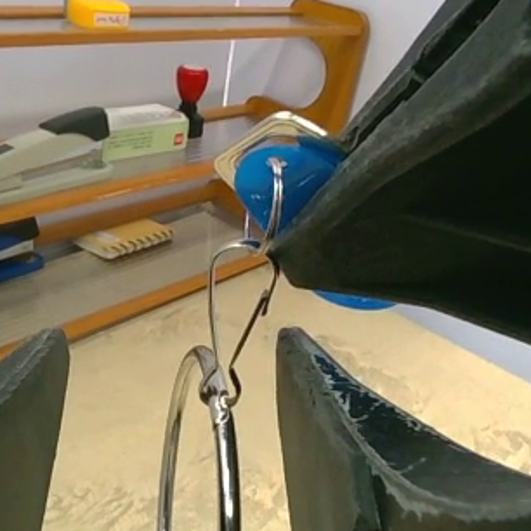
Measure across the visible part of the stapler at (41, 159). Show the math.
Physical size: about 5.2 cm
Opposite edges: (34, 131), (50, 191)
Apparent size = sqrt((50 - 34)^2 + (191 - 131)^2) = 62 px
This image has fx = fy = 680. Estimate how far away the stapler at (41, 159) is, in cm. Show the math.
Depth = focal length * physical size / apparent size = 680 * 5.2 / 62 = 57.0 cm
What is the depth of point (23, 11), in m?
0.553
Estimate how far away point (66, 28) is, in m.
0.501
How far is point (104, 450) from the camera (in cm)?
52.1
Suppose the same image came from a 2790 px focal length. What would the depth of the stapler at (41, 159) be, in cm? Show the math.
Depth = focal length * physical size / apparent size = 2790 * 5.2 / 62 = 234.0 cm
